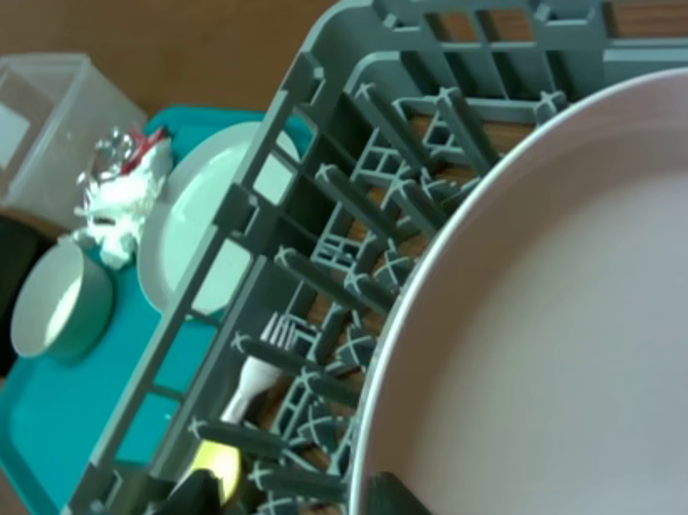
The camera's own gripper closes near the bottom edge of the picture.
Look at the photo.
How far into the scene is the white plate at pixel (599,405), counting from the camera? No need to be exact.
139 millimetres

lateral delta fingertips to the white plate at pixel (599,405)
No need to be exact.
right 79 millimetres

